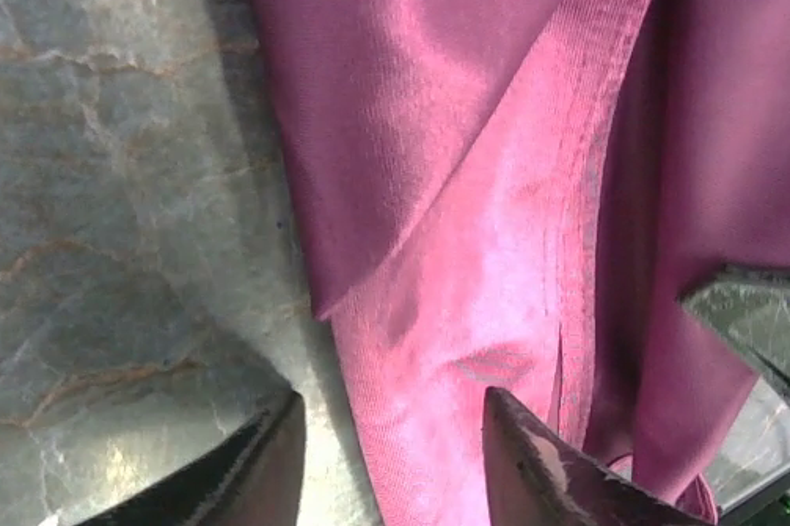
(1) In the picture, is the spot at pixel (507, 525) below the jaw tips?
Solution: yes
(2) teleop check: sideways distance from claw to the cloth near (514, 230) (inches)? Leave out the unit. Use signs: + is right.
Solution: +1.1
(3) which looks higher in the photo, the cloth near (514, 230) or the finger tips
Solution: the cloth near (514, 230)
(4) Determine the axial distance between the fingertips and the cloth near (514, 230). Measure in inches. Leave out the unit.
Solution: 1.3
